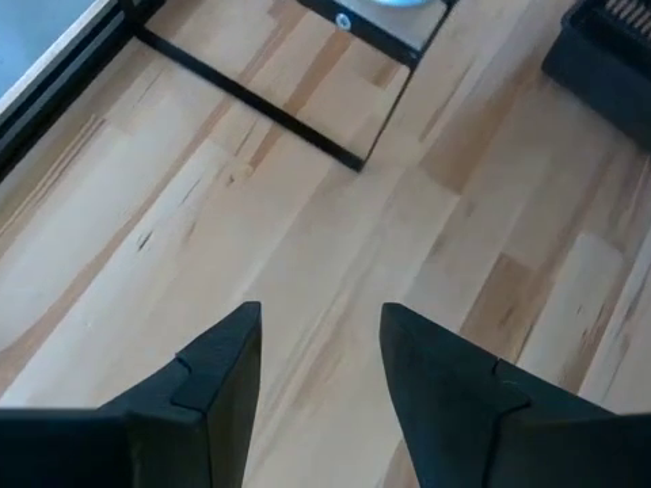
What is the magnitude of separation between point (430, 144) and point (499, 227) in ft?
0.26

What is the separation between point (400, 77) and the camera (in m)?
0.35

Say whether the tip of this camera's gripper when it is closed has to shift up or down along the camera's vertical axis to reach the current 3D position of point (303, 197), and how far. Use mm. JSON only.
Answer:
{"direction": "up", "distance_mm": 54}

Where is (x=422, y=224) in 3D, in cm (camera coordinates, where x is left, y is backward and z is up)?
(-6.9, -32.3, 1.4)

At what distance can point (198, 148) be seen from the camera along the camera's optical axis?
31.3 cm

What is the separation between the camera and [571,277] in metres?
0.33

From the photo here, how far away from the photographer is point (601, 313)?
0.33 metres

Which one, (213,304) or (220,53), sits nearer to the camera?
(213,304)

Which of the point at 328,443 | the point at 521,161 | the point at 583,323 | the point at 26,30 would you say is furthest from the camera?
the point at 26,30

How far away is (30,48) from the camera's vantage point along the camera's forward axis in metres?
1.26

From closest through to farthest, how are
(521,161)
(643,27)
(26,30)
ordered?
(521,161) → (643,27) → (26,30)

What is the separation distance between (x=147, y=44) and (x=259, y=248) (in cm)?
18.3

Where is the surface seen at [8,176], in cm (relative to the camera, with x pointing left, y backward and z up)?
(22.0, -28.7, 4.7)

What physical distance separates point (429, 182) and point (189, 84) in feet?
0.64

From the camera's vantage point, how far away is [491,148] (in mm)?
348

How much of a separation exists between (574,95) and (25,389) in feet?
1.50

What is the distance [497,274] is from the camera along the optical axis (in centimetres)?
32.2

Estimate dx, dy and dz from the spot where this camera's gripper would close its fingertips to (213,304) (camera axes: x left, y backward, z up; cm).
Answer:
(7.5, -17.7, -2.0)

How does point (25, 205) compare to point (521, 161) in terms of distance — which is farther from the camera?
point (521, 161)

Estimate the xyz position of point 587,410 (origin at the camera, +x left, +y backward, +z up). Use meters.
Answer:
(-0.036, -0.063, -0.023)

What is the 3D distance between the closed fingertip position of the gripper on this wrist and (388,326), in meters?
0.01

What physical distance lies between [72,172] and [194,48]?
13.3cm

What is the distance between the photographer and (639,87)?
1.067 feet

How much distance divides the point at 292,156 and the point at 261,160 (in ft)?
0.08

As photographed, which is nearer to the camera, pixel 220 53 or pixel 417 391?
pixel 417 391

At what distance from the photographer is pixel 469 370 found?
7.2cm

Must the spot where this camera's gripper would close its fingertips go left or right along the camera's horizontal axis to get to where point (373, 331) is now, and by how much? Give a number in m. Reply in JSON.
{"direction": "right", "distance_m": 0.031}
